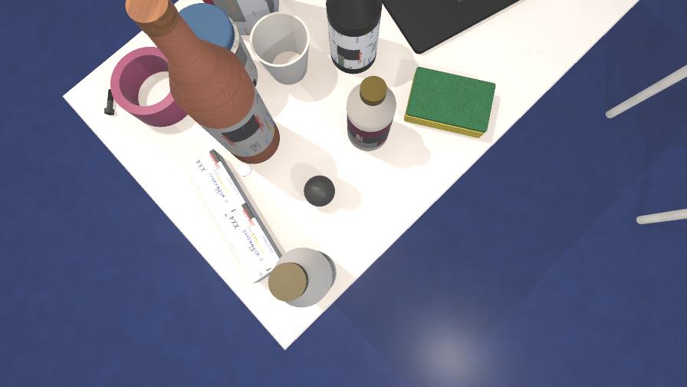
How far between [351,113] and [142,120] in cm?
31.1

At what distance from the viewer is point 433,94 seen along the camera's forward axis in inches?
21.21

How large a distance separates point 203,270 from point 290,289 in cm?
110.3

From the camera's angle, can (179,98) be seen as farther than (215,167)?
No

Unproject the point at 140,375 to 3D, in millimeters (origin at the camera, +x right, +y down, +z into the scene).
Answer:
(-656, 589, 1245)

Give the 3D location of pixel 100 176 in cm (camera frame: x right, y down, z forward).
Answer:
(-86.0, -6.1, 136.4)

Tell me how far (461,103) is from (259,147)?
0.931ft

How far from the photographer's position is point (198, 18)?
1.518ft

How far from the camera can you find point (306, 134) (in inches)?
22.21

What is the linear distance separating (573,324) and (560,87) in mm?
819

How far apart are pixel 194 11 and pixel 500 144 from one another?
3.785ft

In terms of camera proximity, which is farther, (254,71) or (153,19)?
(254,71)

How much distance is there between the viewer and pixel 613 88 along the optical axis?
1383 mm

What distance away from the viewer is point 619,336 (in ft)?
4.058

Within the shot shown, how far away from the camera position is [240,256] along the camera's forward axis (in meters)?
0.497

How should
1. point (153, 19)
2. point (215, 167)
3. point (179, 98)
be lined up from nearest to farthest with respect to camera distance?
point (153, 19) < point (179, 98) < point (215, 167)

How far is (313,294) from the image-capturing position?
0.366 meters

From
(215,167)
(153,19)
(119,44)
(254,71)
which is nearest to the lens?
(153,19)

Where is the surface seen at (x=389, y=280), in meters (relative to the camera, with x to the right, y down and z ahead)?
(0.152, 0.290, 1.282)

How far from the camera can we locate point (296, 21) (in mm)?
519

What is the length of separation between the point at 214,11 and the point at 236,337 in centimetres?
107.1

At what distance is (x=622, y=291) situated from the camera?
126.1 cm

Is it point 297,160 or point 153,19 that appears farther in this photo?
point 297,160
